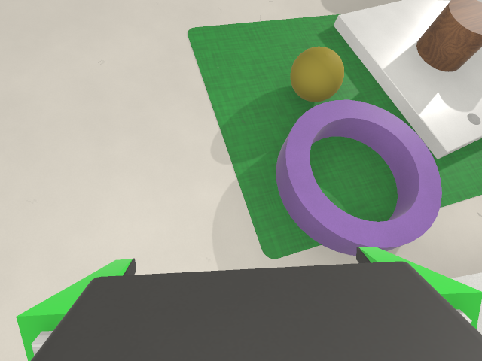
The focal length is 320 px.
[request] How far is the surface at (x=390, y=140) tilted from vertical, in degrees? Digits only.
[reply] 0
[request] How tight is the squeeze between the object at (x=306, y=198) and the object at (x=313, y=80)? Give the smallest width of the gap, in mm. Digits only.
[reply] 8
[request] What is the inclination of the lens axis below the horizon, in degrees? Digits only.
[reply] 64
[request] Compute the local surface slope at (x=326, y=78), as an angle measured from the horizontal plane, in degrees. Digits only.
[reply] 50
